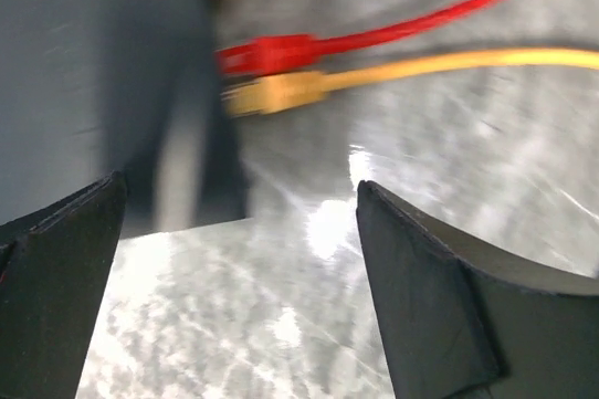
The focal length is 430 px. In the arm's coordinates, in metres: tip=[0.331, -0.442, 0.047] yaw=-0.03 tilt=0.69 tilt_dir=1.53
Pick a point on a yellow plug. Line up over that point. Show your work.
Yellow plug: pixel (275, 93)
Going straight down, the gripper lands at: (240, 183)
Gap right in the picture ≈ 0.012 m
Gap up in the picture ≈ 0.032 m
Picture right, in the arm's axes = (cos(yaw), sin(yaw)) = (cos(-0.03), sin(-0.03)) = (1.000, -0.030)
Picture up, in the arm's axes = (-sin(yaw), cos(yaw)) = (0.030, 1.000)
Move = gap right × picture right + gap up × picture up = 0.012 × (1.000, -0.030) + 0.032 × (0.030, 1.000) = (0.013, 0.032) m
New position = tip + move = (0.331, -0.442) + (0.013, 0.032) = (0.344, -0.410) m
Length of the move = √(0.013² + 0.032²) = 0.035 m
Lined up before moving (within 0.02 m)? 0.035 ≥ 0.02, so no
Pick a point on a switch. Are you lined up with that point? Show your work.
Switch: pixel (49, 33)
Going straight down, the gripper lands at: (240, 183)
Gap right in the picture ≈ -0.063 m
Gap up in the picture ≈ 0.052 m
Picture right, in the arm's axes = (cos(yaw), sin(yaw)) = (cos(-0.03), sin(-0.03)) = (1.000, -0.030)
Picture up, in the arm's axes = (-sin(yaw), cos(yaw)) = (0.030, 1.000)
Move = gap right × picture right + gap up × picture up = -0.063 × (1.000, -0.030) + 0.052 × (0.030, 1.000) = (-0.061, 0.054) m
New position = tip + move = (0.331, -0.442) + (-0.061, 0.054) = (0.270, -0.388) m
Length of the move = √((-0.061)² + 0.054²) = 0.081 m
Lined up (within 0.02 m)? 0.081 ≥ 0.02, so no
